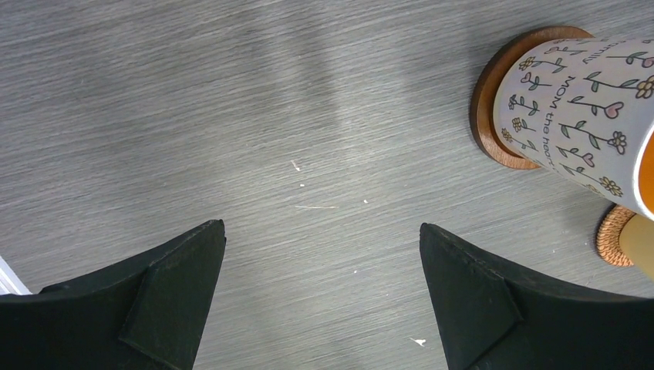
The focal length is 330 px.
Is the white patterned cup at (586, 115) beyond where the jaws end up after a 2.5 cm advance along their pointing direction? (yes/no) Answer: yes
What left-right shift would put the TCP in line with the white patterned cup at (586, 115)? Roughly is fine. Answer: right by 14 cm
